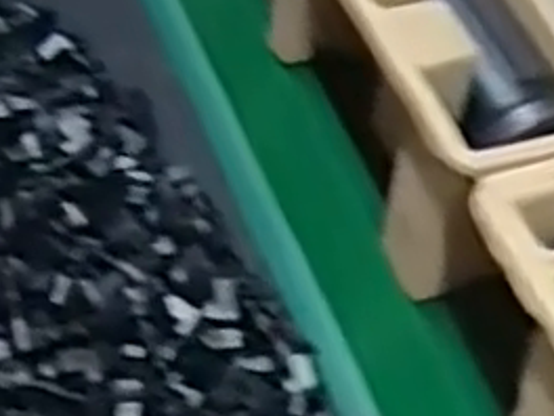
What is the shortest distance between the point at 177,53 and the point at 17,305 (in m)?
0.19

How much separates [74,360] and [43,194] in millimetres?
76

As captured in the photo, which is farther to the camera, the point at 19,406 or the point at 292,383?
the point at 292,383

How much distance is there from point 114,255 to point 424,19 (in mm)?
146

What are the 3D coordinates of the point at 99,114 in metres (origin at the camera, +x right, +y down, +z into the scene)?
(-0.075, -0.040, 0.561)

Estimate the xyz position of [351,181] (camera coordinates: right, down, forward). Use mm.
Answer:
(33, -12, 599)

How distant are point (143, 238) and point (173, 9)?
17.0cm

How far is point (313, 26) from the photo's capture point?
63.6 centimetres

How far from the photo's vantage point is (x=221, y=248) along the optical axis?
0.53 m

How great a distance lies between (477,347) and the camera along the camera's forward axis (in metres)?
0.56

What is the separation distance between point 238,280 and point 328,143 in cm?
12.5

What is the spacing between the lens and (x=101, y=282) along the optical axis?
1.590 feet

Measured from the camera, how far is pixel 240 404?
481 mm

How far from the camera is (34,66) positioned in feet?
1.89

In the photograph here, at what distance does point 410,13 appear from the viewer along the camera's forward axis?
50.4cm

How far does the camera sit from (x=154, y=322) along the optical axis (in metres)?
0.48

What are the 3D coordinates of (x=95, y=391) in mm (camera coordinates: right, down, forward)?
(-63, 63, 460)

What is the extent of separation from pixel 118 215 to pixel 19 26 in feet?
0.41

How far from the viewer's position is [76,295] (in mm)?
477
